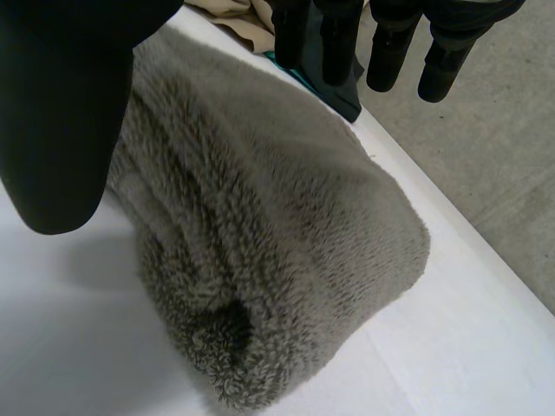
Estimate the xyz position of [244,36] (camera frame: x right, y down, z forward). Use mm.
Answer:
(-41, -228, 461)

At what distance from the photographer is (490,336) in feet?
1.008

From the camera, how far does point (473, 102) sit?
669 mm

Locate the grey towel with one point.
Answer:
[277,251]

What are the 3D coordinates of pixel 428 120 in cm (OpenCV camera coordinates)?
(33.0, -18.2, 72.7)

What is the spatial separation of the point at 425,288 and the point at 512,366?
0.101m

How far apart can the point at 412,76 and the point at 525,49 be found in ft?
0.678

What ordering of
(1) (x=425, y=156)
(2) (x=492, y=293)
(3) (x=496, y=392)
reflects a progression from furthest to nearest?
(1) (x=425, y=156) → (2) (x=492, y=293) → (3) (x=496, y=392)

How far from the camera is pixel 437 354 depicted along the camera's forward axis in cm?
23.0

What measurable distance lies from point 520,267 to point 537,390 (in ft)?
1.225

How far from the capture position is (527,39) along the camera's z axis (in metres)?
0.616

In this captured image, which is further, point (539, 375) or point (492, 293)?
point (492, 293)

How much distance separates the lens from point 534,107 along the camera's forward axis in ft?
1.969

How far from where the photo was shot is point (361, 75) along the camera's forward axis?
2.739ft

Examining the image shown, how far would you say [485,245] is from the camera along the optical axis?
59.2cm

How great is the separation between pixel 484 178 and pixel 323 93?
1.198 feet

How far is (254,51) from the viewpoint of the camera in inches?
18.56

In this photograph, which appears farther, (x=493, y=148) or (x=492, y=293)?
(x=493, y=148)
